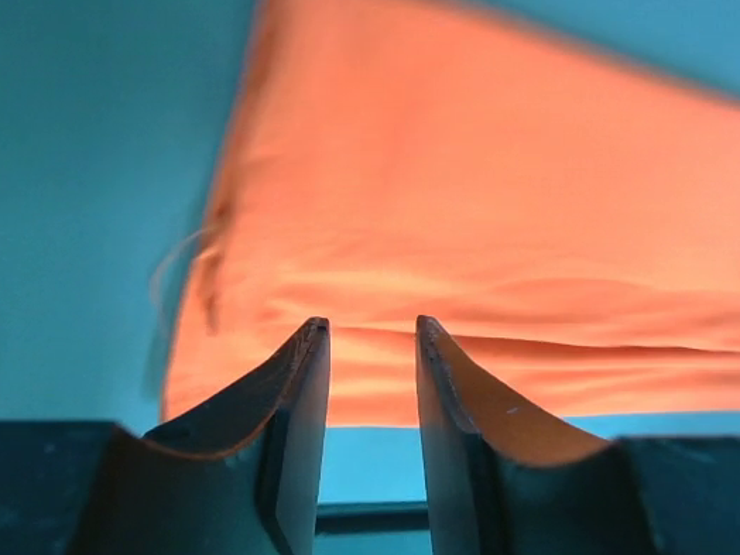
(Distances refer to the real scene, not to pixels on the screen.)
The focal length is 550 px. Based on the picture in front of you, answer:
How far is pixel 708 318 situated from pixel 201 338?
255 mm

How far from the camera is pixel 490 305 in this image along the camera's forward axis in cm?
24.6

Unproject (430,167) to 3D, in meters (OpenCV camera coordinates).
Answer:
(0.021, -0.039, 0.192)

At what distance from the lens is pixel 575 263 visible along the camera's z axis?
0.247 m

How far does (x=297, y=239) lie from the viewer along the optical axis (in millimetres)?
193

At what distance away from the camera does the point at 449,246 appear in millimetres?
218

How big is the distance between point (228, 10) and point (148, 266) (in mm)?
93

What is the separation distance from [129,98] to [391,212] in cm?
9.3

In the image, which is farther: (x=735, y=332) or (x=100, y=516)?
(x=735, y=332)

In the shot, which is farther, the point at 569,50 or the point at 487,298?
the point at 487,298

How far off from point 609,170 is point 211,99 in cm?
15.2

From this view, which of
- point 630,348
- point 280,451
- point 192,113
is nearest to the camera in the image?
point 280,451

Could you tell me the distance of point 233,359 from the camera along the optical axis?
0.734 ft

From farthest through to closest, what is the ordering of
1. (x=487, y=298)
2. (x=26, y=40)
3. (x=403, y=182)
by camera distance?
1. (x=487, y=298)
2. (x=403, y=182)
3. (x=26, y=40)

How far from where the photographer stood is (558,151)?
203 mm

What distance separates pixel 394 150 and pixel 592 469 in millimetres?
157

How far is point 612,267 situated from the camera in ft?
0.836

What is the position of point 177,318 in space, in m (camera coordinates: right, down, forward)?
(-0.074, 0.016, 0.213)

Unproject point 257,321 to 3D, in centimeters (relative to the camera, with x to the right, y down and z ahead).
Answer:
(-4.3, 1.7, 21.1)

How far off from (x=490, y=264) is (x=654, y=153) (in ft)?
0.255

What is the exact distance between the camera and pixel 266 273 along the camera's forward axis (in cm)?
19.6

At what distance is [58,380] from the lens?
0.725ft

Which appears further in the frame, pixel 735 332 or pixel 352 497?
pixel 352 497
